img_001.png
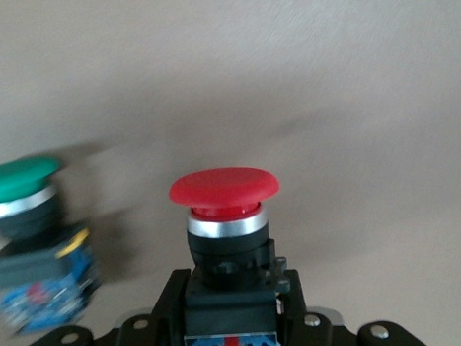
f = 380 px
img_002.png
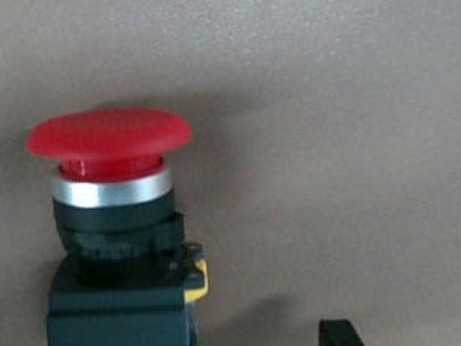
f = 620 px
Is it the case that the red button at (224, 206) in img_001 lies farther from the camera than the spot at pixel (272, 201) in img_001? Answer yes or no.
no
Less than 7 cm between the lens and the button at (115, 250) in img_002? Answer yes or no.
no
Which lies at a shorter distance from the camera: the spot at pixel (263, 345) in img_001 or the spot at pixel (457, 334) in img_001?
Of the spot at pixel (263, 345) in img_001 and the spot at pixel (457, 334) in img_001, the shallower in depth is the spot at pixel (263, 345) in img_001.
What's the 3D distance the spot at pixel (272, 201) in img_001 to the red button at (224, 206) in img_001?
The estimated distance from the red button at (224, 206) in img_001 to the spot at pixel (272, 201) in img_001 is 7.6 cm.
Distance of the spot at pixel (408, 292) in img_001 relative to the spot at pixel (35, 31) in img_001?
Taking depth into account, the spot at pixel (35, 31) in img_001 and the spot at pixel (408, 292) in img_001 are 23.9 cm apart.
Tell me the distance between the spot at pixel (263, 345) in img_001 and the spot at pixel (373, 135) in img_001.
The direct distance between the spot at pixel (263, 345) in img_001 and the spot at pixel (373, 135) in img_001 works out to 11.5 cm.
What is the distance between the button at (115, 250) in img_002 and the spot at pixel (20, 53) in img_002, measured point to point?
A string stretched from the button at (115, 250) in img_002 to the spot at pixel (20, 53) in img_002 would measure 6.0 cm.
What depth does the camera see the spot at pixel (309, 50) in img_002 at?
Along the camera's viewing axis, the spot at pixel (309, 50) in img_002 is 16.8 cm out.
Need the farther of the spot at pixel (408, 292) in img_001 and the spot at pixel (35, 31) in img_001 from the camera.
Measured from the camera, the farther of the spot at pixel (408, 292) in img_001 and the spot at pixel (35, 31) in img_001 is the spot at pixel (408, 292) in img_001.
